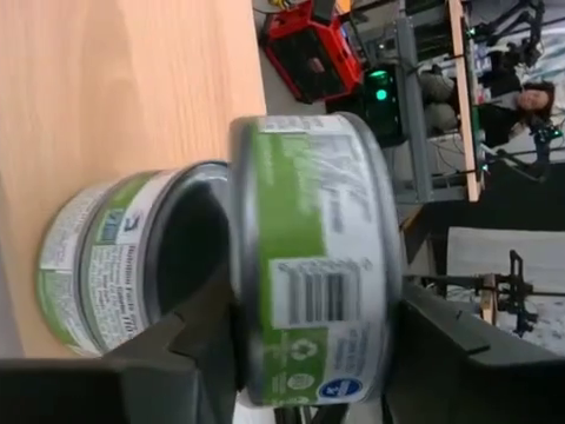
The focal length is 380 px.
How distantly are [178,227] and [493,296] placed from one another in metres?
3.689

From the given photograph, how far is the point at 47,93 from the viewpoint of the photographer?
15.6 cm

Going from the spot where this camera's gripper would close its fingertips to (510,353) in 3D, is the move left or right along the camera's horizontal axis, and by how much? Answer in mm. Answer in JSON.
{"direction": "right", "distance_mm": 28}

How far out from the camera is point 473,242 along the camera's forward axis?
4225 millimetres

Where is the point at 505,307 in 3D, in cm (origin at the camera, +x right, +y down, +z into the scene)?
(192.9, 83.2, 331.4)

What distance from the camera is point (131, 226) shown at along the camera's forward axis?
12.2 centimetres

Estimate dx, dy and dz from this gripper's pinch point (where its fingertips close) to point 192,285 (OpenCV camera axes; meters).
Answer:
(-0.037, 0.004, 0.013)

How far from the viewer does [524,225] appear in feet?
13.141

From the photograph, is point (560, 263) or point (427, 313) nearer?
point (427, 313)

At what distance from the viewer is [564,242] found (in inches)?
149.64

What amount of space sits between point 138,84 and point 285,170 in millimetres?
148

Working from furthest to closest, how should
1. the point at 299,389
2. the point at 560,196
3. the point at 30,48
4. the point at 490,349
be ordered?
1. the point at 560,196
2. the point at 30,48
3. the point at 299,389
4. the point at 490,349

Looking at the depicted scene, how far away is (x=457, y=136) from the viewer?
294.7cm

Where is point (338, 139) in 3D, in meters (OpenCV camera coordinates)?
(0.013, -0.017, 0.090)

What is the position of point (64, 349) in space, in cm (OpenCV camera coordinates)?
(-8.7, 5.5, 14.8)

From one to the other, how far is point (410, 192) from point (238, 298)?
10.565 feet

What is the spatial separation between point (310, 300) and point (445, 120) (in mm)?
3102

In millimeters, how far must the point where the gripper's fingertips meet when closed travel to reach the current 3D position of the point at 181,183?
53

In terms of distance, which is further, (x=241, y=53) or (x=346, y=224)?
(x=241, y=53)

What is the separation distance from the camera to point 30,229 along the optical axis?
0.478 ft

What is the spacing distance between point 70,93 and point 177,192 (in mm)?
85

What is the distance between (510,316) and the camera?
10.917 feet

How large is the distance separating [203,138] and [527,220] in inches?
178.54

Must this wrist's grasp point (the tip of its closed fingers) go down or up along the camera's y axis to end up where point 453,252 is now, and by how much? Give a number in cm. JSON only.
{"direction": "down", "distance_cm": 44.0}

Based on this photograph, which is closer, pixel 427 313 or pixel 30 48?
pixel 427 313

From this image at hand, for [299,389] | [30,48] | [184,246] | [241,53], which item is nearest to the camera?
[299,389]

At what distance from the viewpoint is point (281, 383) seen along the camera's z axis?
0.268 feet
